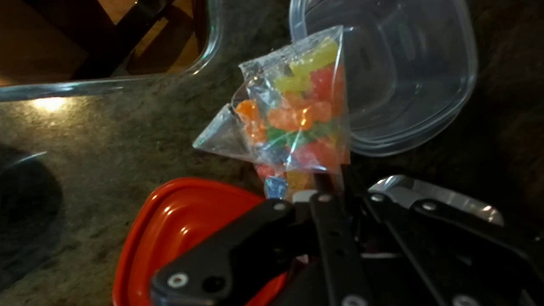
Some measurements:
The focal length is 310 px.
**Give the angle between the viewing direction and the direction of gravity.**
14°

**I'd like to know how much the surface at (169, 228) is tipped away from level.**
6°

